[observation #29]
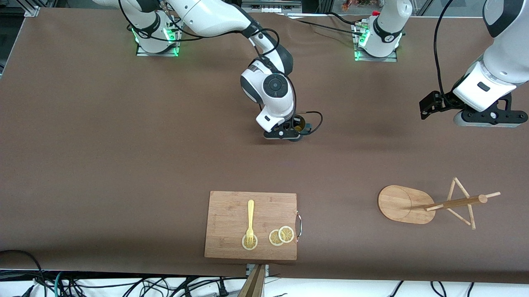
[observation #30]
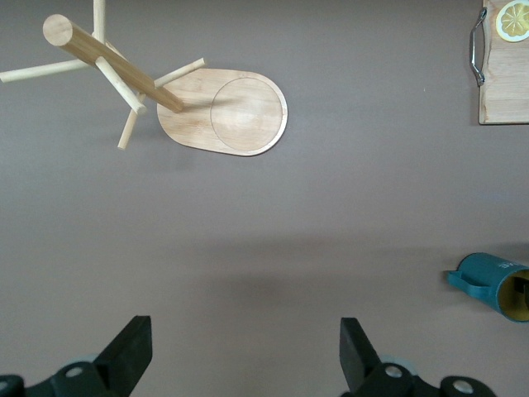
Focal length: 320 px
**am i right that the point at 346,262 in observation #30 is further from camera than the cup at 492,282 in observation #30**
yes

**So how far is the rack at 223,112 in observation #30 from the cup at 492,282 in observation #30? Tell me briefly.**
Just about 19 in.

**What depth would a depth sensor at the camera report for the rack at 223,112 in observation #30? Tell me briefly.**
21 in from the camera.

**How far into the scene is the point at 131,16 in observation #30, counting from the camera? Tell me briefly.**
I'd say 21 in.

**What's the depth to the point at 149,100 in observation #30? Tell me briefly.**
It's about 21 in away.

